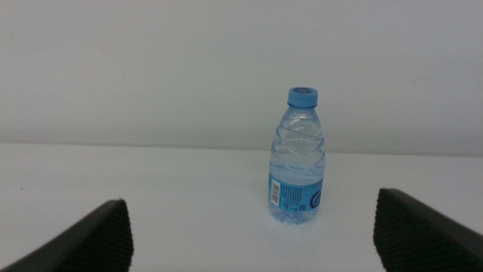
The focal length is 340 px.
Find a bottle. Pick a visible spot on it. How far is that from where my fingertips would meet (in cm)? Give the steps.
Where the fingertips would meet: pixel (257, 229), depth ≈ 11.9 cm
Bottle: pixel (299, 160), depth ≈ 36.9 cm
Ahead = object depth - fingertip depth = 36.9 - 11.9 = 25.0 cm
Right of the fingertips ≈ 6.2 cm
Down from the fingertips ≈ -0.7 cm
Straight-line distance = √(ahead² + right² + down²) = √(25.0² + 6.2² + (-0.7)²) = 25.8 cm
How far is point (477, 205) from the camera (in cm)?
46.9
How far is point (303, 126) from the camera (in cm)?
36.3
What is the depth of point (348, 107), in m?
0.631
